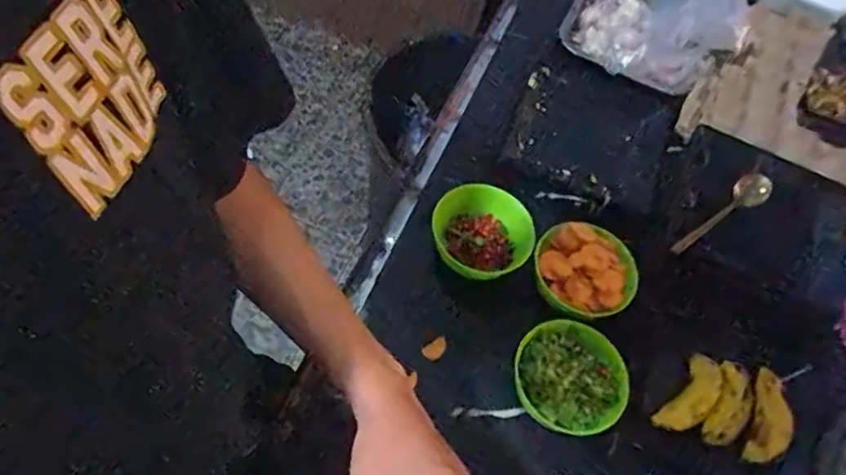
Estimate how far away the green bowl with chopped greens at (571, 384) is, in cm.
60.8
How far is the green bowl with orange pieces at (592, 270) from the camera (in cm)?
65.7
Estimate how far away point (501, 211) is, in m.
0.65
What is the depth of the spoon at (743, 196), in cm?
70.3
